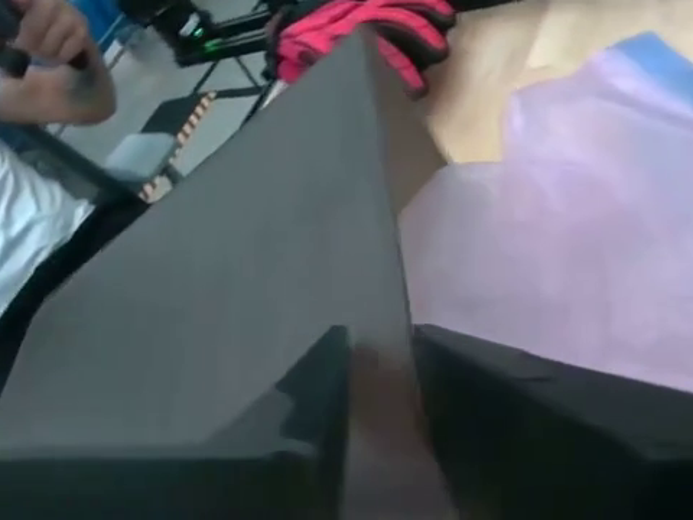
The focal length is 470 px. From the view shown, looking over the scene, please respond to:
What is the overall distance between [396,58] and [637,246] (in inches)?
10.06

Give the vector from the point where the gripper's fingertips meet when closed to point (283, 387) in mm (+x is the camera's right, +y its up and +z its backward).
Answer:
(-18, -1, 34)

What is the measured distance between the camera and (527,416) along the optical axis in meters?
0.07

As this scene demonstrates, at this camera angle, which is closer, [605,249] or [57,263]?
[605,249]

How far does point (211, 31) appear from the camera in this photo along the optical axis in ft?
2.48

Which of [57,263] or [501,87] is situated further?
[57,263]

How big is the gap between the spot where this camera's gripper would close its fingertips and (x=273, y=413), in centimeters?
4.6

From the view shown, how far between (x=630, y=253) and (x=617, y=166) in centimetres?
6.4

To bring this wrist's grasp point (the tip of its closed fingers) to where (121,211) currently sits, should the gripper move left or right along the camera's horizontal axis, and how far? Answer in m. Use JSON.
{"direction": "left", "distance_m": 0.419}

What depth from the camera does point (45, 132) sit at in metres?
0.80

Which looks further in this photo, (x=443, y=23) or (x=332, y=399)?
(x=443, y=23)

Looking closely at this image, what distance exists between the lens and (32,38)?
0.53 metres

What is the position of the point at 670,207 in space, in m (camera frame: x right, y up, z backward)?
(0.190, 0.031, -0.278)

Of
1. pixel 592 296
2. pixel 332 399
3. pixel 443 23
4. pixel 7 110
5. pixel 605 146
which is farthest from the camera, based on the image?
pixel 7 110

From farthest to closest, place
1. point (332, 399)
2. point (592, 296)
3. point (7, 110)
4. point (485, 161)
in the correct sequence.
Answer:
point (7, 110), point (485, 161), point (592, 296), point (332, 399)

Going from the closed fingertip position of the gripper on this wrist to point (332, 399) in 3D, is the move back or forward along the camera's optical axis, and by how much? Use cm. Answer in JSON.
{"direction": "back", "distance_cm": 3.3}

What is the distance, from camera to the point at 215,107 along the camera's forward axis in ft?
8.12

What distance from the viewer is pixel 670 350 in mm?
242

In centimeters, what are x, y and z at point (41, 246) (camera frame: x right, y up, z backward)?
(-51.6, 2.3, -76.8)

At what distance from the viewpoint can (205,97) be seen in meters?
2.57

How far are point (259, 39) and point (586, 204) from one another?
1.808ft

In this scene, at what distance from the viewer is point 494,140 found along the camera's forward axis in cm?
37.8

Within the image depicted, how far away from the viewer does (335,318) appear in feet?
0.43

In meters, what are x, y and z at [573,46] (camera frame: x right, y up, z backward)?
(0.188, 0.177, -0.391)

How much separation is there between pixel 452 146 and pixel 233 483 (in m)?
0.39

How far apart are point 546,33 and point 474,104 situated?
3.56 inches

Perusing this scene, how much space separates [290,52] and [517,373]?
481 millimetres
